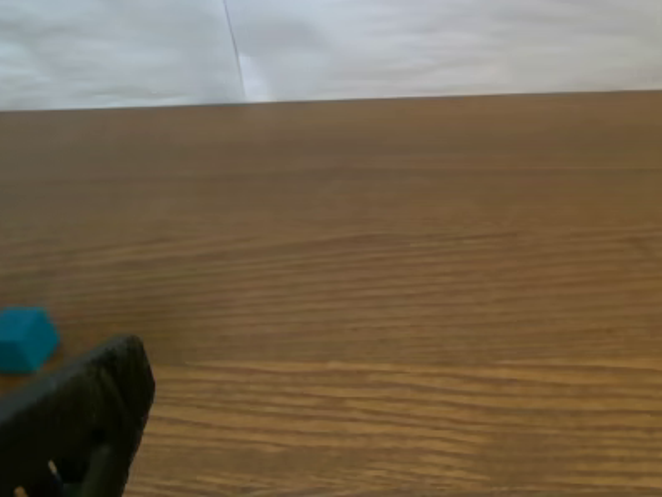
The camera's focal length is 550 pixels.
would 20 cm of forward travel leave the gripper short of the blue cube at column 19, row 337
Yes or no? No
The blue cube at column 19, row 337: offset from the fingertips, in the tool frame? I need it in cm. The fingertips will meet the blue cube at column 19, row 337 after a gripper-frame move of 22.6 cm left, 14.1 cm down and 15.9 cm forward.
